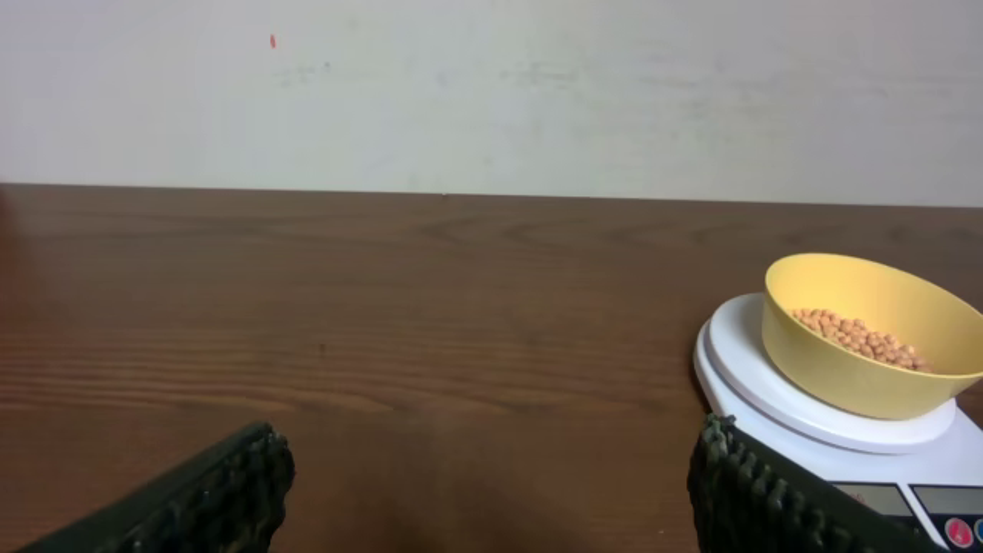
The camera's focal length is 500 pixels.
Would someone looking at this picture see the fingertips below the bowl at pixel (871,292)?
Yes
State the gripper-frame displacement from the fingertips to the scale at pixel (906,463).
Right by 22.8cm; down by 14.0cm; forward by 13.0cm
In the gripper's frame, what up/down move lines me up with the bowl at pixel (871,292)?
Down by 8.6cm
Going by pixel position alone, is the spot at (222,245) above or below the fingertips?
Above
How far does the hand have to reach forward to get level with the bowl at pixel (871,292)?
Roughly 22.8cm
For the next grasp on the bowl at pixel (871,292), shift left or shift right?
Right
